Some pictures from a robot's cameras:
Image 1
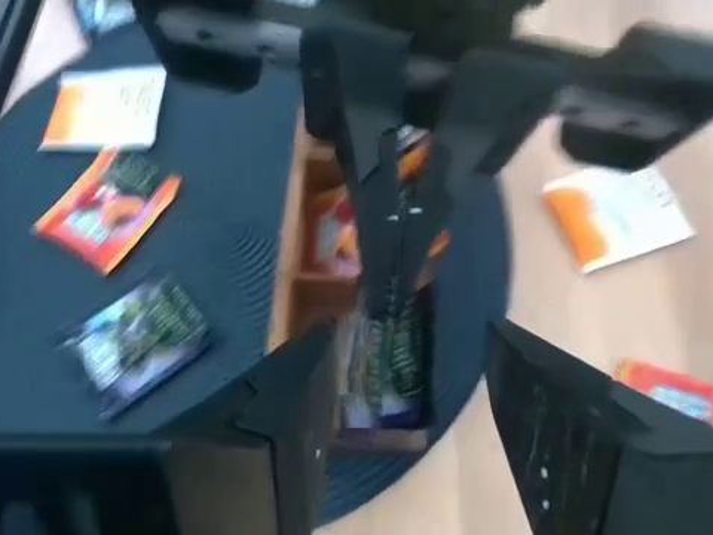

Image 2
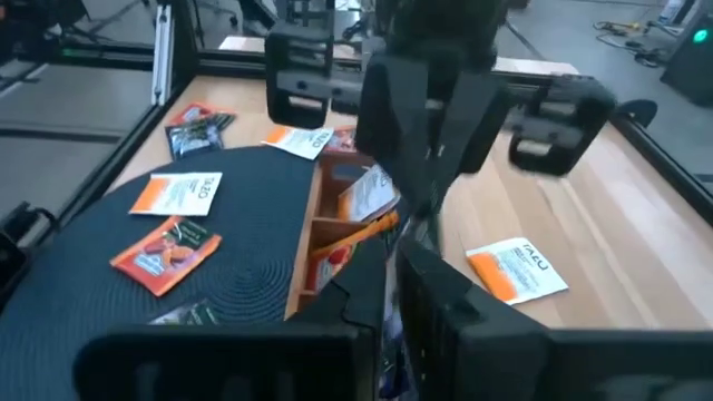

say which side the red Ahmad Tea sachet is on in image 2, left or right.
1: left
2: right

1

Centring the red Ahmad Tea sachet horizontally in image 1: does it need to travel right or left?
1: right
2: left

1

